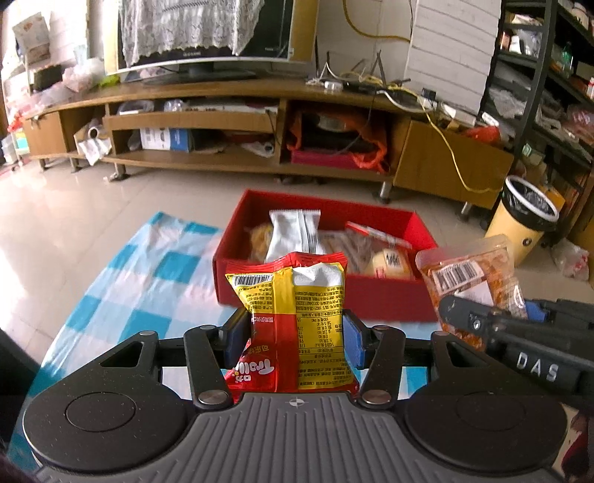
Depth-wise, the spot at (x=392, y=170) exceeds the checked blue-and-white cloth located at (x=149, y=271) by 56 cm.
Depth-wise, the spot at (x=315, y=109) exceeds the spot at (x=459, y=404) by 79 cm.
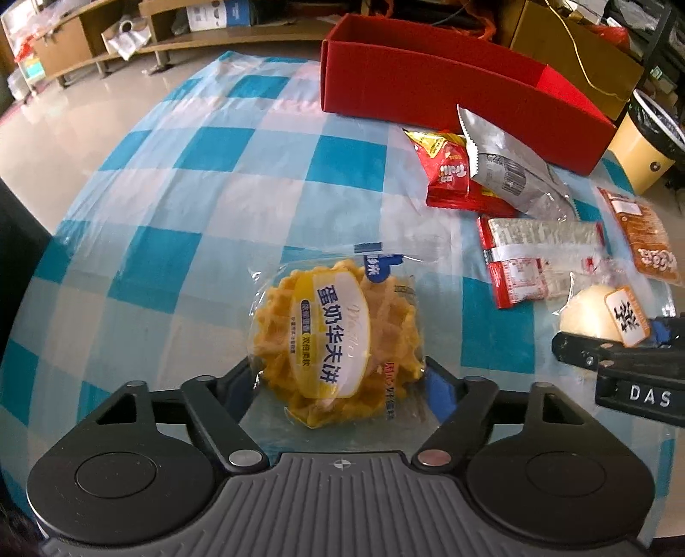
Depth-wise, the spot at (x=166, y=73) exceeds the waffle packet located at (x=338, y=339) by 67 cm.
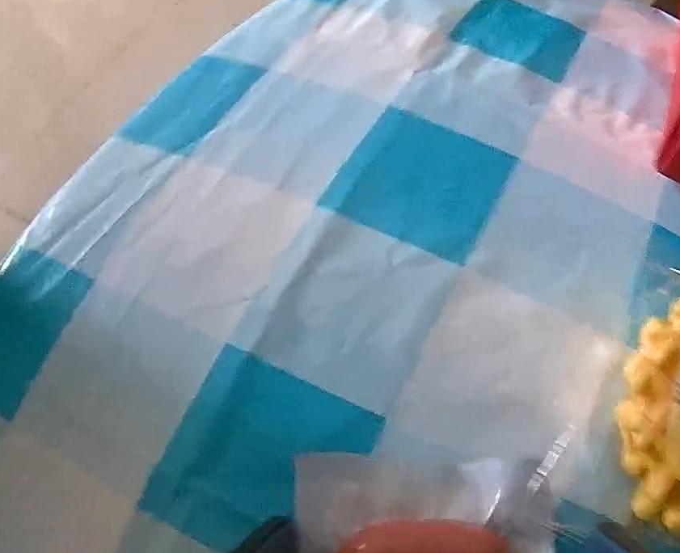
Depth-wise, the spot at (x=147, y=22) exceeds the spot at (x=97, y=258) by 53 cm.
